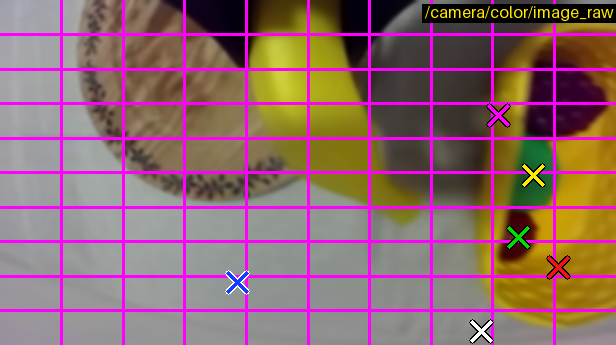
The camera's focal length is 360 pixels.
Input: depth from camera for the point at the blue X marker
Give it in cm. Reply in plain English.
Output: 41.0 centimeters, roughly.
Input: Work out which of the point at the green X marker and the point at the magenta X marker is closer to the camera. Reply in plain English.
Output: The point at the magenta X marker is closer to the camera.
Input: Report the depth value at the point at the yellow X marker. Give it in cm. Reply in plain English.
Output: Approximately 26.4 centimeters.
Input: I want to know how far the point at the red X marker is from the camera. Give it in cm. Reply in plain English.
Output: 29.9 centimeters or so.
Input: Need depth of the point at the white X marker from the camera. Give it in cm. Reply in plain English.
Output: The camera is 35.6 centimeters from the point at the white X marker.
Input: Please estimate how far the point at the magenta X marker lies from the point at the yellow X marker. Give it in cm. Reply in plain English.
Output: Approximately 7.9 centimeters.
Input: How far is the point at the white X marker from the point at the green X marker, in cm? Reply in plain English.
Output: Approximately 14.1 centimeters.
